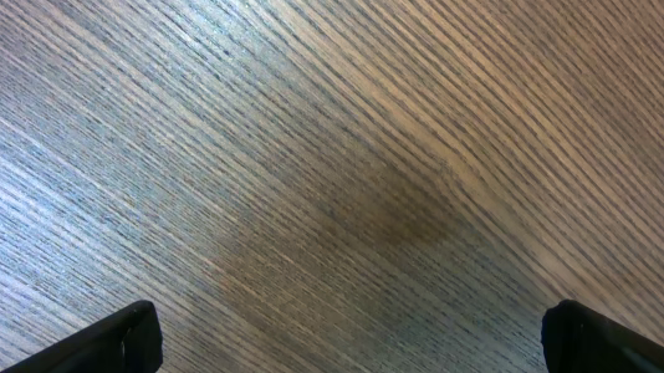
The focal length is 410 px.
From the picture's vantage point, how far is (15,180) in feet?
0.390

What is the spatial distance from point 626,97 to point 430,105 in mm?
61

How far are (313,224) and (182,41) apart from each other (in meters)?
0.063

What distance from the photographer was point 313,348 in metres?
0.126

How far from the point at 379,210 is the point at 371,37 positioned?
5.0 cm

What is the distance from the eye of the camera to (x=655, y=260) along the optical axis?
124 mm

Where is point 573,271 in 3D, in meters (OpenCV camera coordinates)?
(0.077, 0.027, 0.124)

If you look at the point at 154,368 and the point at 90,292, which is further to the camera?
the point at 90,292

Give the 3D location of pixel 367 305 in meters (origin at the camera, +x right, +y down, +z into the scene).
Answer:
(0.011, 0.037, 0.125)

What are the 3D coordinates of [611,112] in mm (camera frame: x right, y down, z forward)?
(86, -23, 117)

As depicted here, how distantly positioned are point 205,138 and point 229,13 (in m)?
0.036

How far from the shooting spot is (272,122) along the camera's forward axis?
117 mm

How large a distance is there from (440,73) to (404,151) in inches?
0.98

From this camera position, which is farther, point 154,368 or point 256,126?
point 256,126

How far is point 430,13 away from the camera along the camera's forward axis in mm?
113

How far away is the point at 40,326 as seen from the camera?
124 mm

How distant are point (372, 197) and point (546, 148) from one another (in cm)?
5.5

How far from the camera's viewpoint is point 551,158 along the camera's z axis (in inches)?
4.68

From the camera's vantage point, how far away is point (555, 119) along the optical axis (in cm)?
11.7

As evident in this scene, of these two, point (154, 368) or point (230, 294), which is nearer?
point (154, 368)

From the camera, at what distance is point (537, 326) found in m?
0.126
